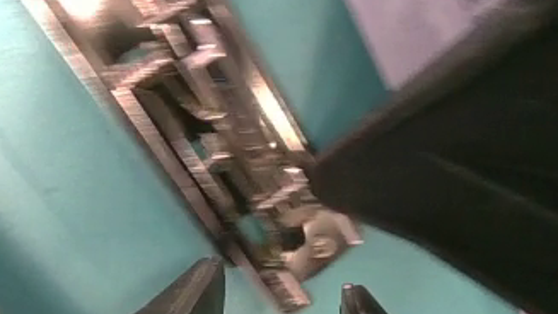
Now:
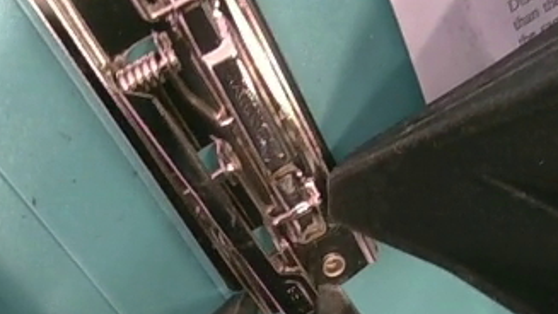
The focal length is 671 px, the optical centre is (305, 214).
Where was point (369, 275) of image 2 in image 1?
[361, 259]
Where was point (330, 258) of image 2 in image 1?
[320, 241]
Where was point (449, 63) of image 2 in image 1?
[411, 58]
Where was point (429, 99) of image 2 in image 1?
[394, 90]
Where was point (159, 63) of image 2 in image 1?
[154, 66]
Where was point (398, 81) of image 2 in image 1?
[365, 76]
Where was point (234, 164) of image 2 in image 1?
[224, 155]
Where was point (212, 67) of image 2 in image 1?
[201, 68]
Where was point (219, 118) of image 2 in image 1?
[208, 113]
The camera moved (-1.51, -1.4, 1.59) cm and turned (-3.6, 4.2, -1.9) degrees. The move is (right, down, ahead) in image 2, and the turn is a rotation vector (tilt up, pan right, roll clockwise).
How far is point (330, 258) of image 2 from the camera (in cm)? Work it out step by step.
In image 1: (320, 241)
Lens distortion: small
Corrected for the turn = (320, 241) rotated by (3.6, -4.2, 1.9) degrees = (271, 198)
Shift in y = 198 - 258 = -60 px
Pixels from centre = 198 - 214 = -16 px
Depth = (focal length × move down - pixels from centre × move ahead) / shift = (671 × (-1.4) - (-16) × 1.59) / (-60) = (-939.4 - (-25.44)) / (-60) = -913.96 / (-60) = 15.2 cm
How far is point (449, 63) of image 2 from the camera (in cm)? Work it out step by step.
In image 1: (411, 58)
Lens distortion: small
Corrected for the turn = (411, 58) rotated by (3.6, -4.2, 1.9) degrees = (368, 17)
Shift in x = 368 - 449 = -81 px
Pixels from centre = 368 - 305 = 63 px
Depth = (focal length × move right - pixels from centre × move ahead) / shift = (671 × (-1.51) - 63 × 1.59) / (-81) = (-1013.21 - 100.17) / (-81) = -1113.38 / (-81) = 13.7 cm
